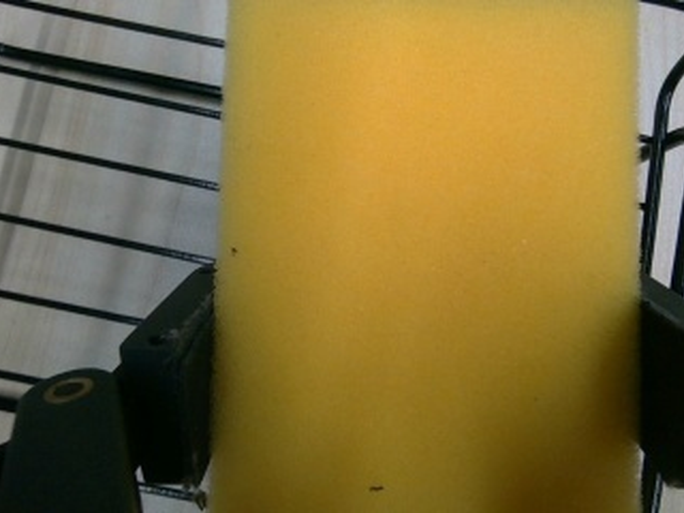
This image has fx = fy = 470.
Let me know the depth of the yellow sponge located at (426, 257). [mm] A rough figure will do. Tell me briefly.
67 mm or so.

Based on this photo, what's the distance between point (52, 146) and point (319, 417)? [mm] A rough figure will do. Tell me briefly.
130 mm or so.

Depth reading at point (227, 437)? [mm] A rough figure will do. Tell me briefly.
Somewhere near 77 mm.

